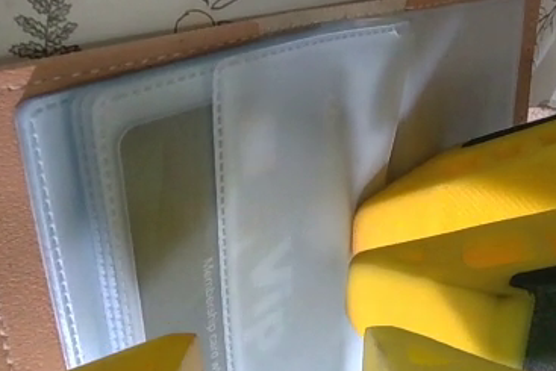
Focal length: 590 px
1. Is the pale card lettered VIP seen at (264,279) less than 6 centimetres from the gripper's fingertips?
yes
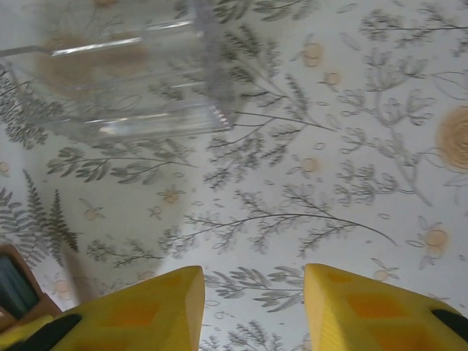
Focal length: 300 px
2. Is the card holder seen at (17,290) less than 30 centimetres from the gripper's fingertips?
yes
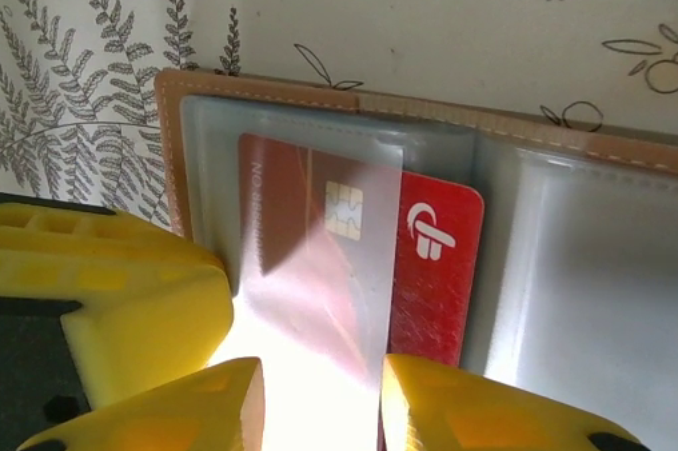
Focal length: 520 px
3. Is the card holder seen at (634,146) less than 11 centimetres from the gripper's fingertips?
yes
